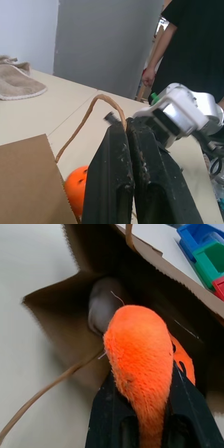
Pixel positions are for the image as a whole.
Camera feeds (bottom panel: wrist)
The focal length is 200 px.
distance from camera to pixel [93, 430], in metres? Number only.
0.056
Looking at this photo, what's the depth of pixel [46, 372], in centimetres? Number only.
19.2
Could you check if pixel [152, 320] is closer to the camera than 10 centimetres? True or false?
true
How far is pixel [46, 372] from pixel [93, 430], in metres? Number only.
0.148
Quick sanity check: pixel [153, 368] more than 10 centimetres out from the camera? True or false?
false
